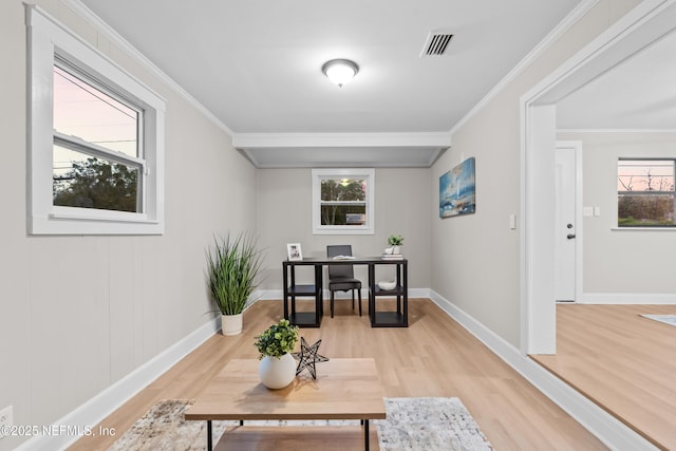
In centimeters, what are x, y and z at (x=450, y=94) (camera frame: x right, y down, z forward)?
(108, -126, 312)

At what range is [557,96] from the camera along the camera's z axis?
2.33 metres

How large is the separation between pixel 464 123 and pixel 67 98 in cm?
364

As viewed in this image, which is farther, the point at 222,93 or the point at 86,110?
the point at 222,93

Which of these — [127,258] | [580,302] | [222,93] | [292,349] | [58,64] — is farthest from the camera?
[580,302]

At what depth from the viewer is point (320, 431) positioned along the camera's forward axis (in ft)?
5.00

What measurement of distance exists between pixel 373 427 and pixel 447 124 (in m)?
3.49

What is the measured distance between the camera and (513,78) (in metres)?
2.67

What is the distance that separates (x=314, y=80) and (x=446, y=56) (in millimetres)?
1093

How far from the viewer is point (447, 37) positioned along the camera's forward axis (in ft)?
7.10

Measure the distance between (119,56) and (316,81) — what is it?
1447 millimetres

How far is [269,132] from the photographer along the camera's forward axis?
4.31 meters

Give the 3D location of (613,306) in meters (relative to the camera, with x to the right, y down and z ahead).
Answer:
(3.64, 1.08, 4.30)

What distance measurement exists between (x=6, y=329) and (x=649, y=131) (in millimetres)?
6848

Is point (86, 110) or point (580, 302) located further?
point (580, 302)

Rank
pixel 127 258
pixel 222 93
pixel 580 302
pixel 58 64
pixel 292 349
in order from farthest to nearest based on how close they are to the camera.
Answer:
pixel 580 302 > pixel 222 93 > pixel 127 258 > pixel 58 64 > pixel 292 349

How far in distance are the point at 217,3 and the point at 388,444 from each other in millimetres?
2575

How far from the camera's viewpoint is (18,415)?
4.86 ft

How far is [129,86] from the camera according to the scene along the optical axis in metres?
2.27

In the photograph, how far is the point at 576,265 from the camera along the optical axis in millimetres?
4496

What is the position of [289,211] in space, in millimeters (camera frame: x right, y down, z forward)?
(-818, -234, 5520)

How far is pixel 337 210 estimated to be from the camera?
5617 millimetres
